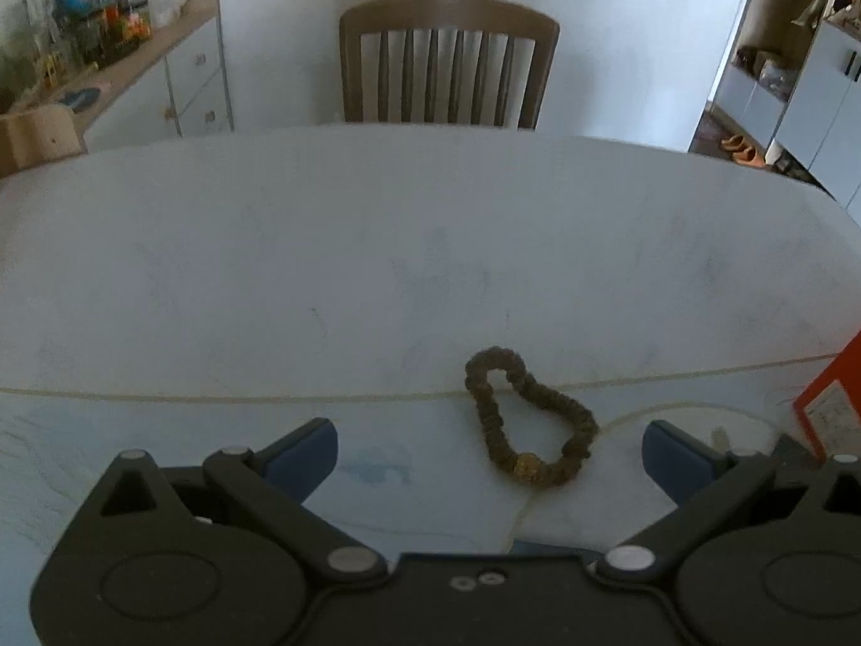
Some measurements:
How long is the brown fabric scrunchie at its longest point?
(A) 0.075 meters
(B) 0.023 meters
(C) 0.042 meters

(A) 0.075 meters

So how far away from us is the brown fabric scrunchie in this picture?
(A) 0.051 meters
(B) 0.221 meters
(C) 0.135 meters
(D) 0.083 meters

(B) 0.221 meters

